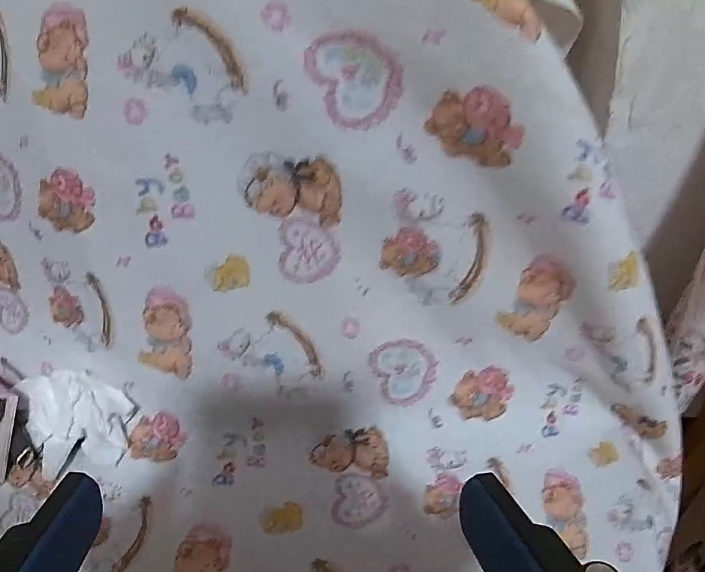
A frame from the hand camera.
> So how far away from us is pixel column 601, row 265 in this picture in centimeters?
16.1 cm or so.
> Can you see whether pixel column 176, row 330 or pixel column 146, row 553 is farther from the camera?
Pixel column 176, row 330 is the farther one.
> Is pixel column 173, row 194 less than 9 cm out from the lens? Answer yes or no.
No.
